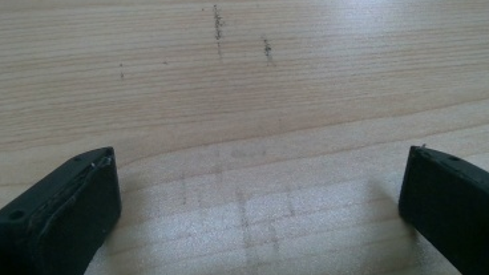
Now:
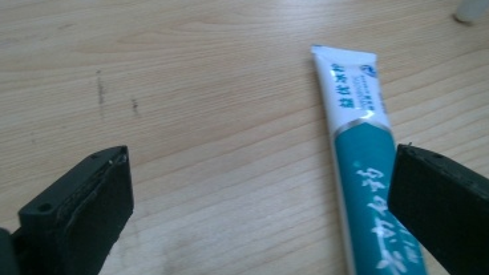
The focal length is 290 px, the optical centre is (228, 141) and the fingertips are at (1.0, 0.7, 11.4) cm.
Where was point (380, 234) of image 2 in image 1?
out of view
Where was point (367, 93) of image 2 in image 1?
out of view
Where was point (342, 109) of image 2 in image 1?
out of view
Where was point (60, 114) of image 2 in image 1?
[161, 45]
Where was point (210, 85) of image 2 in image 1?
[378, 36]
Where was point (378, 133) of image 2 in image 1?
out of view
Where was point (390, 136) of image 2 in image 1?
out of view
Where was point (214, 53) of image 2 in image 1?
out of view
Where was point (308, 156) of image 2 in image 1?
out of view
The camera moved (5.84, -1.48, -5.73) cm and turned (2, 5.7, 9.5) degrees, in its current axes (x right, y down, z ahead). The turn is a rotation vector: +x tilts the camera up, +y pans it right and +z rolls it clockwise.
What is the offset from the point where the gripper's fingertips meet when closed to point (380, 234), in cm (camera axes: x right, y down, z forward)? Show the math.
Same point in image 1: out of view, so can't triangulate
Depth ≈ 12.5 cm
Right of the camera = (x - centre x) * depth / focal length = (380 - 228) * 12.5 / 290 = 6.6 cm
Down from the camera = (y - centre y) * depth / focal length = (234 - 141) * 12.5 / 290 = 4.0 cm
Offset = (right, down, depth) - fingertips = (6.6, 4.0, 12.5) - (1.0, 0.7, 11.4) = (5.6, 3.3, 1.1) cm
Between the fingers? no
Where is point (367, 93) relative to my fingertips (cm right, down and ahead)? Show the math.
Same point in image 1: out of view, so can't triangulate
Depth ≈ 17.2 cm
Right of the camera = (x - centre x) * depth / focal length = (367 - 228) * 17.2 / 290 = 8.2 cm
Down from the camera = (y - centre y) * depth / focal length = (93 - 141) * 17.2 / 290 = -2.8 cm
Offset = (right, down, depth) - fingertips = (8.2, -2.8, 17.2) - (1.0, 0.7, 11.4) = (7.2, -3.5, 5.8) cm
Between the fingers? no
